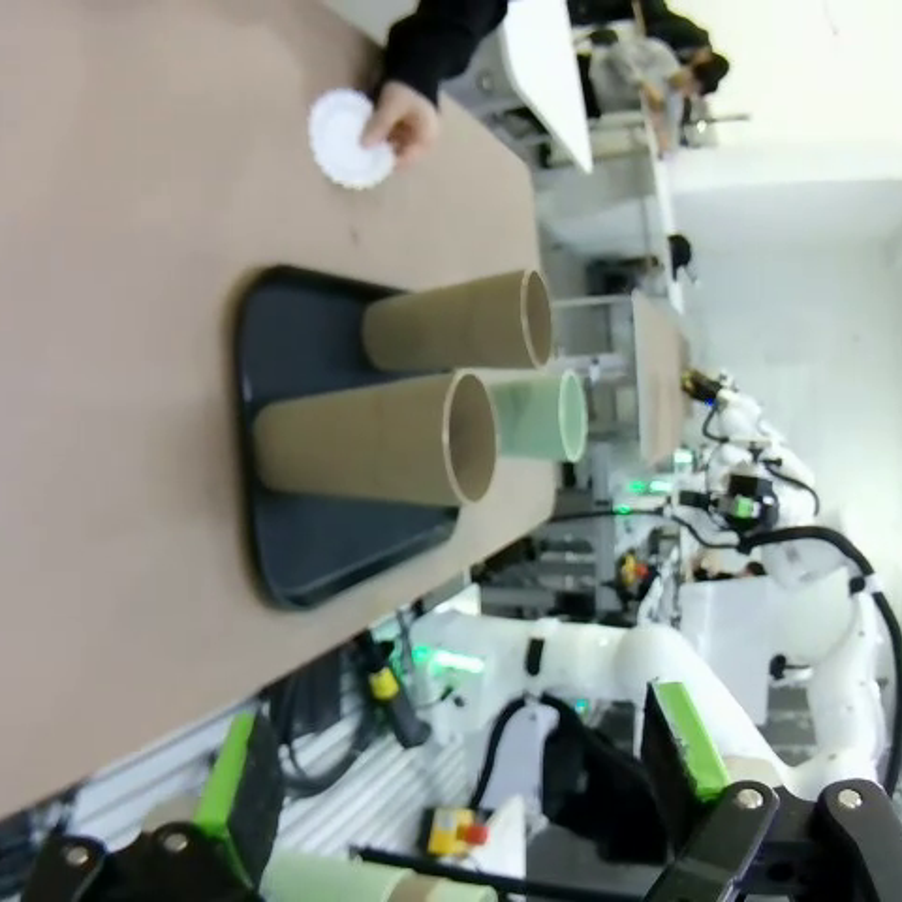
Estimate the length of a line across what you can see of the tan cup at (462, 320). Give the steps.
True size ≈ 17.0 cm
Endpoints: (363, 324), (550, 318)
Size in the image = √((550 - 363)² + (324 - 318)²) = 187 px
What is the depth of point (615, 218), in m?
3.90
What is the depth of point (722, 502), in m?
0.93
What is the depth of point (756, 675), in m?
2.14
